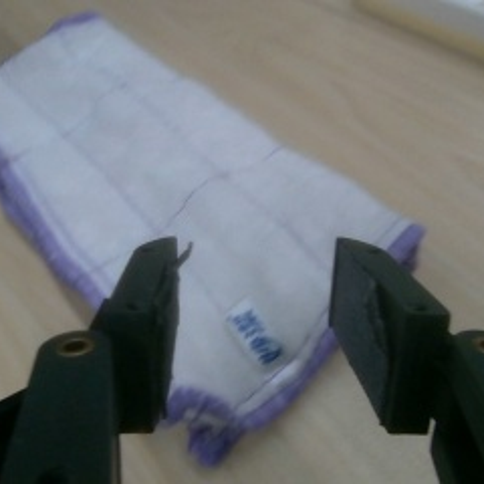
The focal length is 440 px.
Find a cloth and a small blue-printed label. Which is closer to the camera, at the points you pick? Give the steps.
Cloth: pixel (132, 164), depth ≈ 22.7 cm
Small blue-printed label: pixel (259, 343), depth ≈ 16.8 cm
Depths: 16.8 < 22.7
Closer to the camera: small blue-printed label
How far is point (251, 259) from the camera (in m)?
0.19
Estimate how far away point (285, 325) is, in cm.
17.2
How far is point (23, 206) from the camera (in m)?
0.21
